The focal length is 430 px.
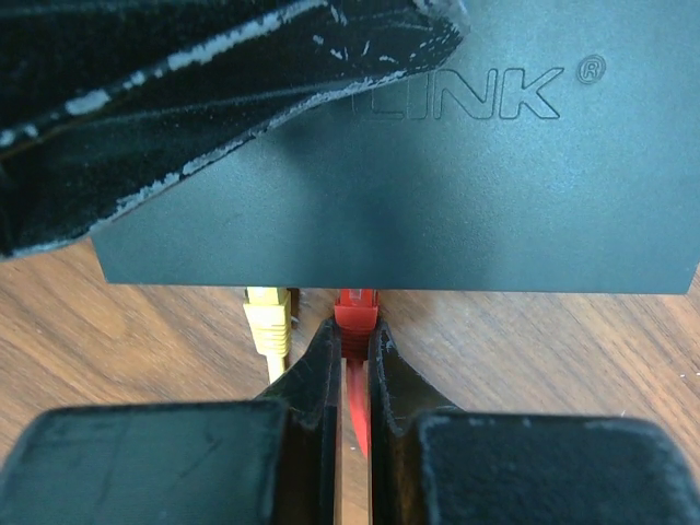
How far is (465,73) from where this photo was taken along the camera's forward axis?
0.089 metres

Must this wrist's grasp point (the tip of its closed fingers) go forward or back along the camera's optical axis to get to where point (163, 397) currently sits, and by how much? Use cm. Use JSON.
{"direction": "forward", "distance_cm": 2.5}

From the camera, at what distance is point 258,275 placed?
11.3cm

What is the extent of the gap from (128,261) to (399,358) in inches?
2.96

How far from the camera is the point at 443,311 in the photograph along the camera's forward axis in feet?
0.479

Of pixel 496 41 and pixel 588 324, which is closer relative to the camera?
pixel 496 41

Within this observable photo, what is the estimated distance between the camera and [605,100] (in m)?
0.088

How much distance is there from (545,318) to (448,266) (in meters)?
0.057

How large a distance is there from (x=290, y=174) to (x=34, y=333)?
0.445ft

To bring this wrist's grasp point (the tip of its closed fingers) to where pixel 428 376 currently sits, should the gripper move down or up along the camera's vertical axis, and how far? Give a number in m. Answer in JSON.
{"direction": "down", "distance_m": 0.022}

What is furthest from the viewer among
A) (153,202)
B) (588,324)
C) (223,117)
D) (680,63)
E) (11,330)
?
(11,330)

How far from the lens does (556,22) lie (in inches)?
3.29

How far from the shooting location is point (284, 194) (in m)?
0.103

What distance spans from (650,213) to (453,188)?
46 mm

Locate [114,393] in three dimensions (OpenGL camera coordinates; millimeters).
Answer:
(-101, -51, -176)

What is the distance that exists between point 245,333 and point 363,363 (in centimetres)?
4.8

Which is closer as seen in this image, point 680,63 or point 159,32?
point 159,32

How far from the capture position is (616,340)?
14.6 cm

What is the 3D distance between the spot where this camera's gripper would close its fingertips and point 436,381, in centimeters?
4.0

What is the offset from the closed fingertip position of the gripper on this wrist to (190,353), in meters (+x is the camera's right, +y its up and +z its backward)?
(-0.062, -0.014, -0.014)

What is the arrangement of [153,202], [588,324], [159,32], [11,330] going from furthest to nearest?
[11,330] > [588,324] > [153,202] > [159,32]

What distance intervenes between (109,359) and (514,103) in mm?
168

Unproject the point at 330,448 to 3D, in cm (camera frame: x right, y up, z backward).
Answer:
(-0.4, -2.5, -6.0)

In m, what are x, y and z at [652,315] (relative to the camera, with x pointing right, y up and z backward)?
(0.097, -0.015, -0.141)

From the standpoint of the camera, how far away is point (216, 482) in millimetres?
30

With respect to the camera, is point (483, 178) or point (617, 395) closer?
point (483, 178)

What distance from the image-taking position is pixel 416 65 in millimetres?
74
